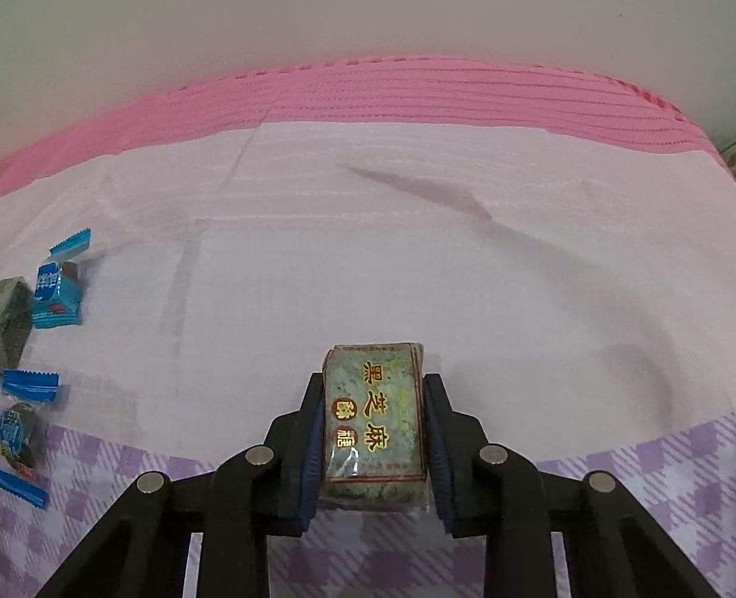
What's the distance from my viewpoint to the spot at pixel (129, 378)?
13.0 centimeters
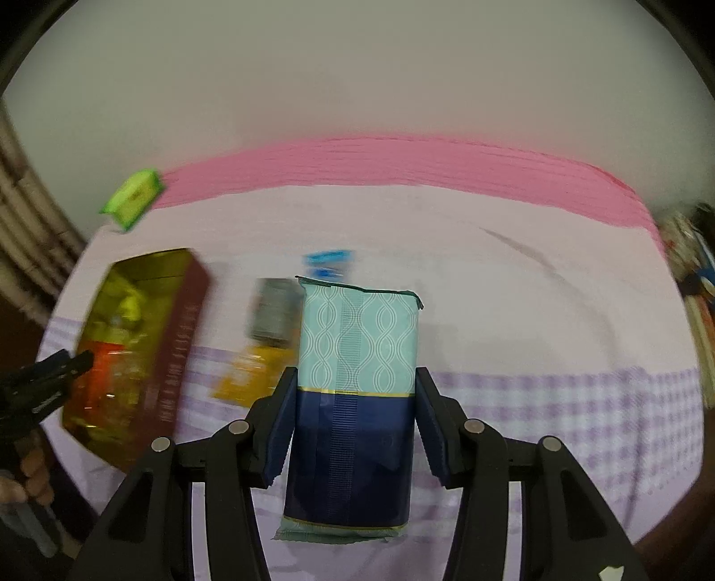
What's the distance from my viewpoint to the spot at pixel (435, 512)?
15.4 centimeters
